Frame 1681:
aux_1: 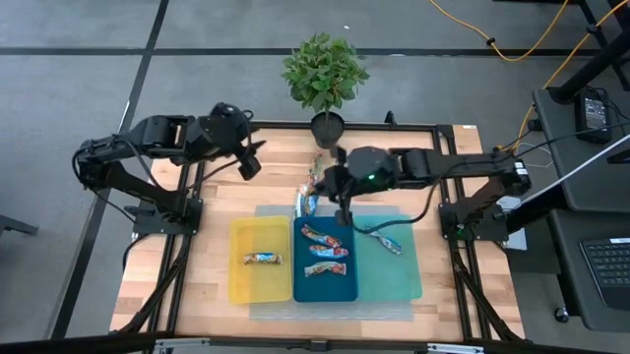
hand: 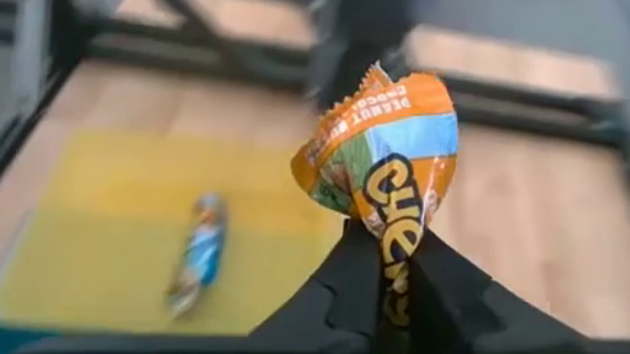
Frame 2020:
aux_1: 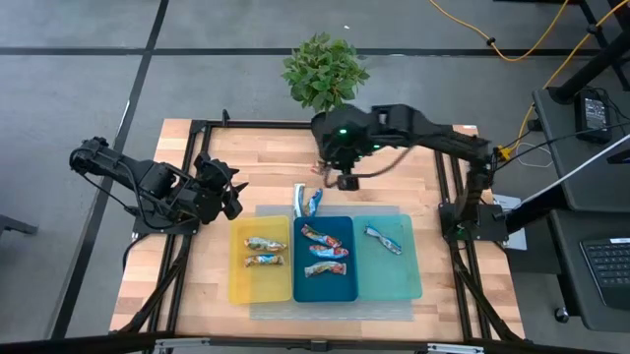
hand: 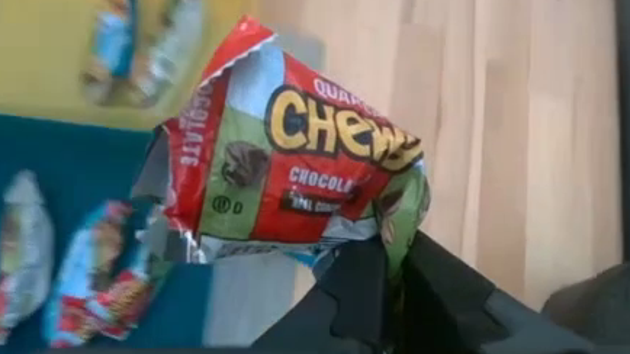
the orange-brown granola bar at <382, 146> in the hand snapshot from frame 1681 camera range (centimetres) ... 9.6
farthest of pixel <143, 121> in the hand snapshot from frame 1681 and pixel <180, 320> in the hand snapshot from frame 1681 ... pixel <143, 121> in the hand snapshot from frame 1681
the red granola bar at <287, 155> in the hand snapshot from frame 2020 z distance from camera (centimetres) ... 8.9
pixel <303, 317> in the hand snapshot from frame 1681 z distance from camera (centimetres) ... 6.3
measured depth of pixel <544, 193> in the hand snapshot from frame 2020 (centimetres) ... 43.7
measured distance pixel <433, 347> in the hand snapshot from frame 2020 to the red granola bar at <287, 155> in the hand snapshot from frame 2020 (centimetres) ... 4.2
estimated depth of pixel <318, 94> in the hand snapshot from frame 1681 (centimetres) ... 56.9
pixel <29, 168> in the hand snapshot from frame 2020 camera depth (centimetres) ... 40.0
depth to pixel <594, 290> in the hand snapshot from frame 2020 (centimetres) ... 33.3
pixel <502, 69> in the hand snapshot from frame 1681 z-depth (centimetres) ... 65.2
